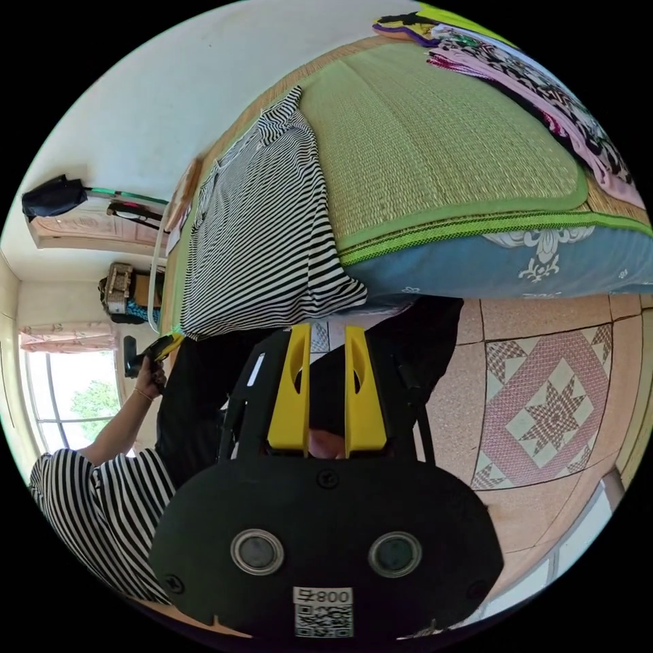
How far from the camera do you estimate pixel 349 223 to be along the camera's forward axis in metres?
0.181

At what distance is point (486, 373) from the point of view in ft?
1.627

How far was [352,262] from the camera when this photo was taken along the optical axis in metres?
0.179

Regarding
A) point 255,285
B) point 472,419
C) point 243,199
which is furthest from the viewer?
point 472,419

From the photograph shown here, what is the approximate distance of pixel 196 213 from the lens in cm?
55.1

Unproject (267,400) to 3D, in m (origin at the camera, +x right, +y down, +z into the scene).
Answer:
(-0.024, 0.028, 0.071)

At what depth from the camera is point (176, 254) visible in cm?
74.0

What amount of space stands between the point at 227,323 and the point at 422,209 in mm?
417

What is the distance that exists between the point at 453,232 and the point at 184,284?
0.771 m

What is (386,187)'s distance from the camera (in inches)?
6.12

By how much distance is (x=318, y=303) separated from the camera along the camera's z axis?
0.771 ft

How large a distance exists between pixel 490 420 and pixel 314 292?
734mm

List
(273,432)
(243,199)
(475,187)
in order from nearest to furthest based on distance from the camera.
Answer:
(273,432)
(475,187)
(243,199)

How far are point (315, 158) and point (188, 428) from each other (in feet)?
1.847

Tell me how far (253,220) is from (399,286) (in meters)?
0.278

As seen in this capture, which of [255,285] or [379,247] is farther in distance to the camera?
[255,285]

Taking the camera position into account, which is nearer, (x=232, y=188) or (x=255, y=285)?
(x=255, y=285)

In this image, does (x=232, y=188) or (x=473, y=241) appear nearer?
(x=473, y=241)

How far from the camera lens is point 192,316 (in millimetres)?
462

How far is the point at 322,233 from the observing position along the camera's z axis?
18.8 centimetres

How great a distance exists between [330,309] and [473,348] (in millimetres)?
558

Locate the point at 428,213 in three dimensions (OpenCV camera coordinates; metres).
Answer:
(0.085, -0.099, 0.131)

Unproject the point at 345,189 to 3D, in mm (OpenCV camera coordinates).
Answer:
(19, -164, 187)
